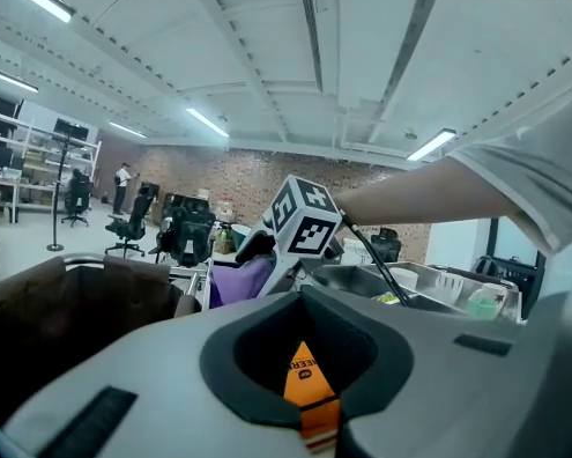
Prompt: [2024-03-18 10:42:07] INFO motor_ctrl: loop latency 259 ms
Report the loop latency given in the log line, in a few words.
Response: 259 ms

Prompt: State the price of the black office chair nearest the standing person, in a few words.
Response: Can't tell from the photo

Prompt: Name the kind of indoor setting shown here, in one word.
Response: Workspace

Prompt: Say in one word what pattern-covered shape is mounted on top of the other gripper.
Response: Cube

Prompt: Does the point at (351, 120) or the purple cloth at (234, 282) sit farther from the camera?
Response: the point at (351, 120)

